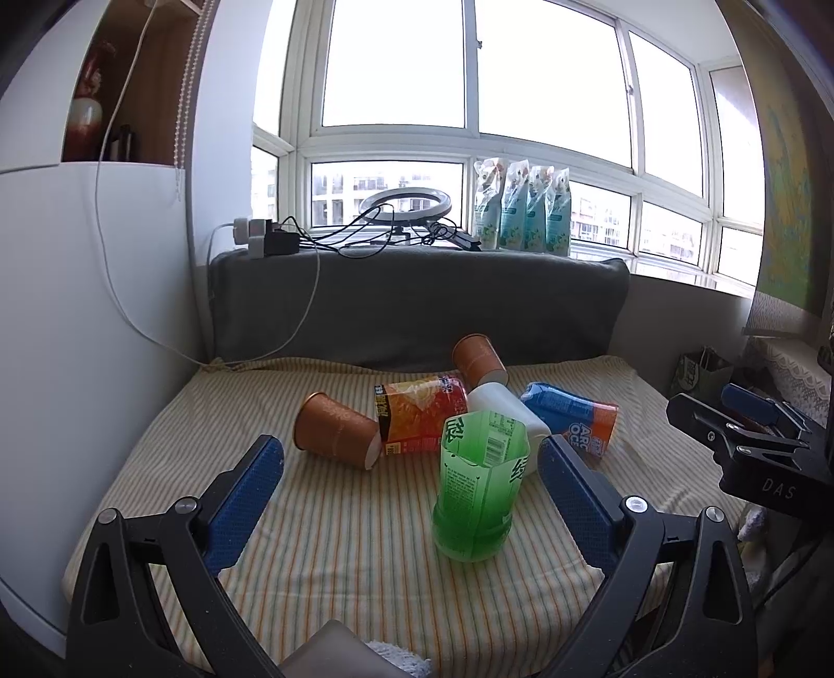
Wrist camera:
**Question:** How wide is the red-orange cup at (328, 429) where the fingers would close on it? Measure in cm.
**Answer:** about 5.6 cm

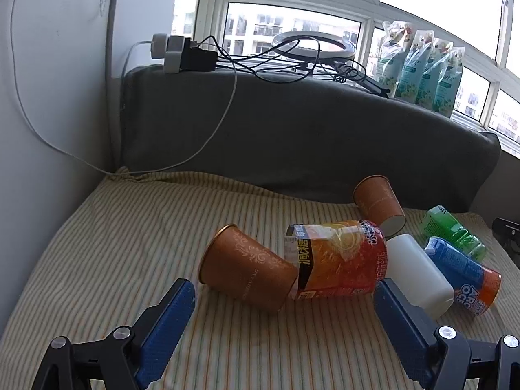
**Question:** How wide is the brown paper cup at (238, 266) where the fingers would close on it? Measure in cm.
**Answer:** about 5.7 cm

